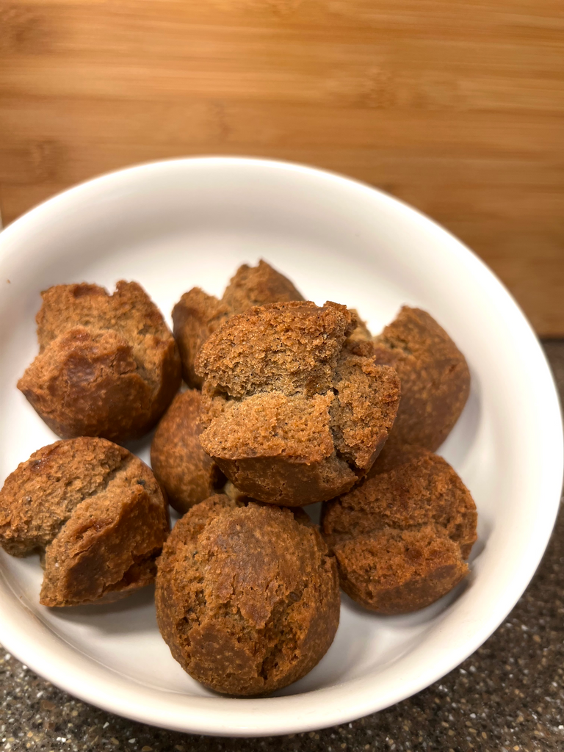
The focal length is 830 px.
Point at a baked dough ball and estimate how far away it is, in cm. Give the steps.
Pixel: (292, 403)
Endpoints: (252, 308), (333, 496)
Apparent size = sqrt((333 - 252)^2 + (496 - 308)^2) = 205 px
Physical size: about 5.4 cm
Depth = focal length * physical size / apparent size = 830 * 5.4 / 205 = 21.9 cm
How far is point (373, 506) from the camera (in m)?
0.236
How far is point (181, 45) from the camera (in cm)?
27.5
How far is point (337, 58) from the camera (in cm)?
27.8
